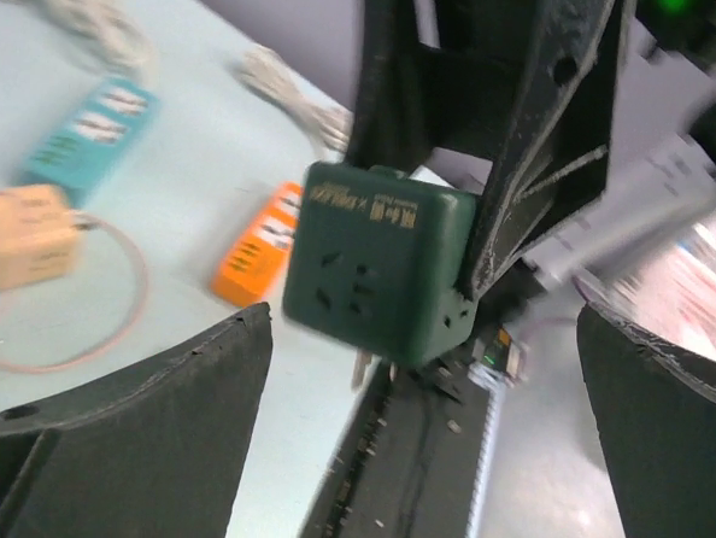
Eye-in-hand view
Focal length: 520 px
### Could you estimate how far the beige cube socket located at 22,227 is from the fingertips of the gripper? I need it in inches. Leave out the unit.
14.5

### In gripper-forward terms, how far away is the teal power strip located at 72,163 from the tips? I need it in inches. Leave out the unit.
10.5

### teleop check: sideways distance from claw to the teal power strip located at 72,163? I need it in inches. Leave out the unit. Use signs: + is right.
-12.2

